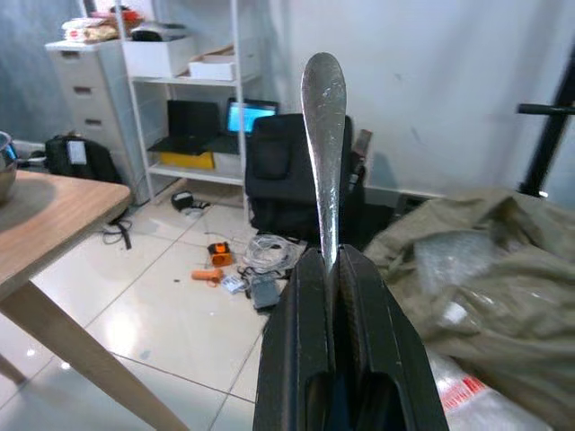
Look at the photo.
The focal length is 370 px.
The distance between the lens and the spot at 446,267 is 33.6 inches.
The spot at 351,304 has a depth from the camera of 3.1 inches.
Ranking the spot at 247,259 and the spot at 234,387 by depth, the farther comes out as the spot at 247,259.
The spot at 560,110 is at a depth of 44.0 inches.
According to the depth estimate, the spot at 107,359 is 21.2 inches from the camera.
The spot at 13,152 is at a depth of 18.0 inches.
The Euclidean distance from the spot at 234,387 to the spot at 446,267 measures 25.3 inches.
